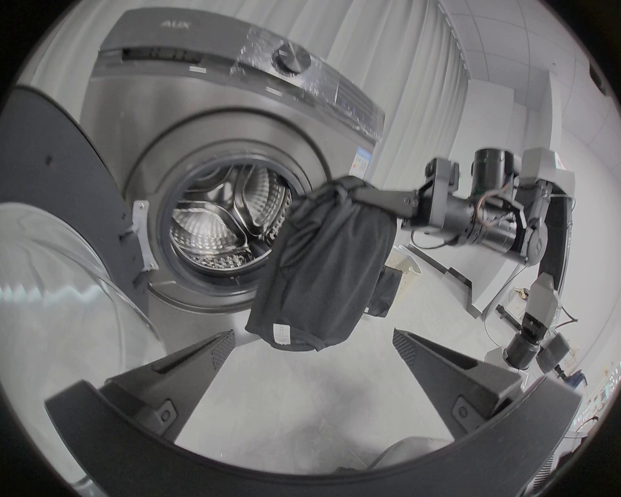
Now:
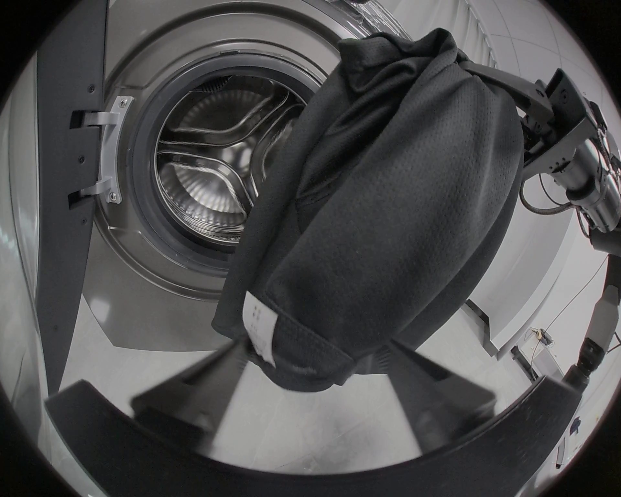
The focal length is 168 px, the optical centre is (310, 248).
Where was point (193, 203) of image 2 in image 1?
[192, 236]
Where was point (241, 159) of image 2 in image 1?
[224, 193]
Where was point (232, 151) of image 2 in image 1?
[215, 191]
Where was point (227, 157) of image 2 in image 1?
[212, 195]
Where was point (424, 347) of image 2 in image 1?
[403, 318]
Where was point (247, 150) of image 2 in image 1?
[228, 184]
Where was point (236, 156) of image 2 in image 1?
[220, 192]
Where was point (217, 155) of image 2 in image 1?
[203, 197]
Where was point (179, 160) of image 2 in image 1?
[172, 205]
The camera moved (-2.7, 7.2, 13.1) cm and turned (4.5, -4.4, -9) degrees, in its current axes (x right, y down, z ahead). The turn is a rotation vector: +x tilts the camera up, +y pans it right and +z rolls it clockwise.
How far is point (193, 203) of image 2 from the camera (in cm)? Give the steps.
In image 1: (192, 236)
Lens distortion: too large to triangulate
Depth by eye ≈ 42.9 cm
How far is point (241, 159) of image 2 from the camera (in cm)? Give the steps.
In image 1: (224, 193)
Lens distortion: too large to triangulate
Depth by eye ≈ 41.3 cm
